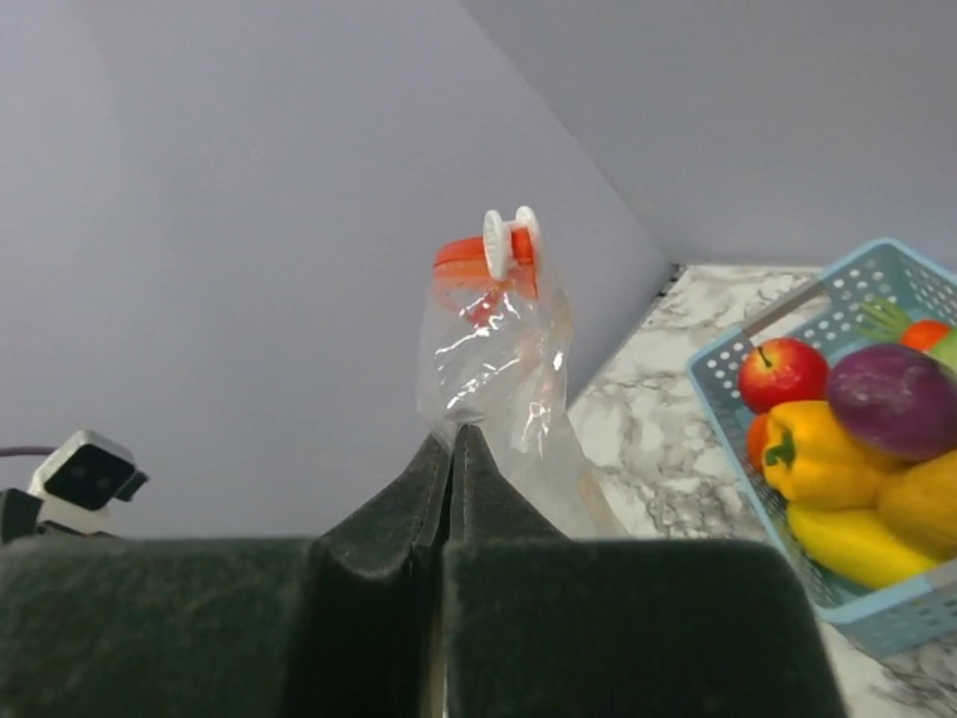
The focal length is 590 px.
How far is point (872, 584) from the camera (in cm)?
37.7
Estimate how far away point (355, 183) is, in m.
0.72
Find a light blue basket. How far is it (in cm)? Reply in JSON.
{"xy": [888, 621], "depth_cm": 35.0}
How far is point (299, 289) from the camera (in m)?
0.71
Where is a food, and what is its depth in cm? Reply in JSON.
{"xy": [891, 395], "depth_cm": 34.1}
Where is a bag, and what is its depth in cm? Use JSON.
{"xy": [506, 373], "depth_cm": 13.7}
